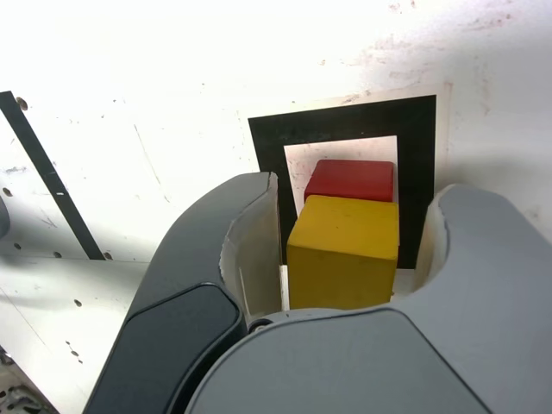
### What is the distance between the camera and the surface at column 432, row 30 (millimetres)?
I'd estimate 145 mm.

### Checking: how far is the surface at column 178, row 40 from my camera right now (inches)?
I'd estimate 7.1 in.

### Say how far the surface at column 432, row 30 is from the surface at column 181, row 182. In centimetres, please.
The distance is about 16.8 cm.

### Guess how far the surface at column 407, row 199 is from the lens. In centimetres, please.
18.8 cm, roughly.

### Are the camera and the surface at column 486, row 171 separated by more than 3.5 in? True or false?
True

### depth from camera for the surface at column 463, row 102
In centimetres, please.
That's 15.6 cm.

